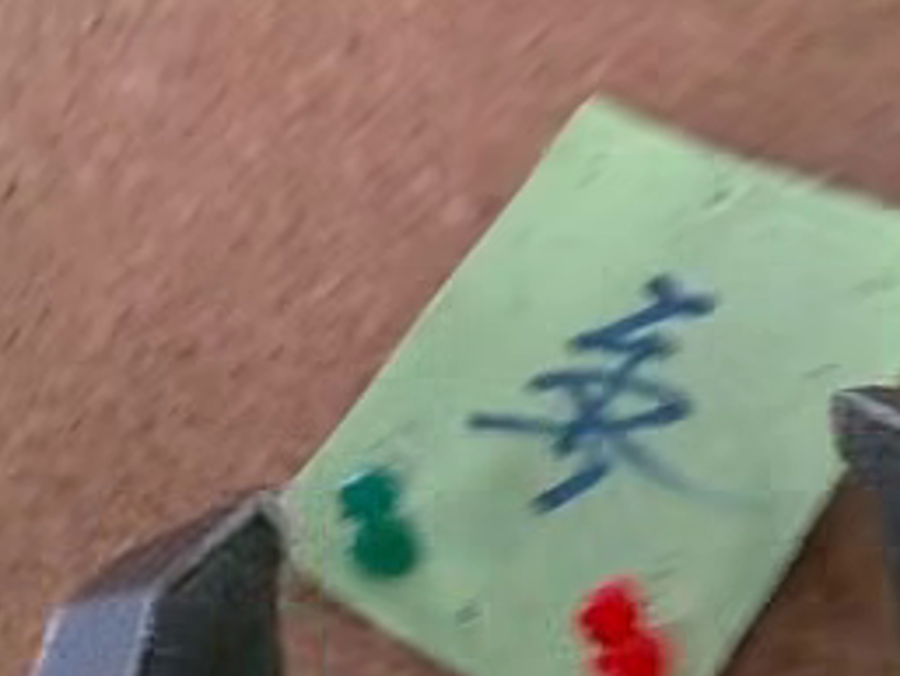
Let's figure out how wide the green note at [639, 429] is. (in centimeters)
About 5.3 cm.
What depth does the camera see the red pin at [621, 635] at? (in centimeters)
Maybe 14.4 cm.
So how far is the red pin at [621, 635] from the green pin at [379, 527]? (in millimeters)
About 30 mm, straight-line.
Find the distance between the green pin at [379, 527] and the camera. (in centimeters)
About 15.5 cm.
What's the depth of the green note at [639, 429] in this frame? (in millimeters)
I'd say 157 mm.
